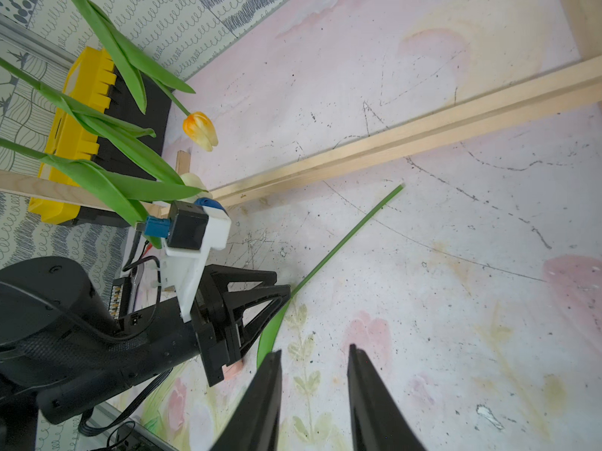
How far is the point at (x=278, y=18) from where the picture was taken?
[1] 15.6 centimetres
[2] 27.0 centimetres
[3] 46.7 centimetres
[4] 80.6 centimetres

[3]

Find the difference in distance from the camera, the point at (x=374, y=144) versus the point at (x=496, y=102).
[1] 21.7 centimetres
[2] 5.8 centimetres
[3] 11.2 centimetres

[2]

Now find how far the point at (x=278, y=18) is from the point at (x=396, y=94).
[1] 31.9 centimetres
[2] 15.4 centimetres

[1]

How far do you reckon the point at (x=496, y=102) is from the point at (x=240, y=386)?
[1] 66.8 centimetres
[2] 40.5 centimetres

[2]

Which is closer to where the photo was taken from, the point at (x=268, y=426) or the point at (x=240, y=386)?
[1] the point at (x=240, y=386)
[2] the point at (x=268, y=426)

[2]

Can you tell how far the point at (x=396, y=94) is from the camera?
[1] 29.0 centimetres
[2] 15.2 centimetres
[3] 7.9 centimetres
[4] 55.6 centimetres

[1]

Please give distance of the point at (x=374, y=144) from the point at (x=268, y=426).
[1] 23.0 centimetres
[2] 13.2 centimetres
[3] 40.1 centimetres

[1]

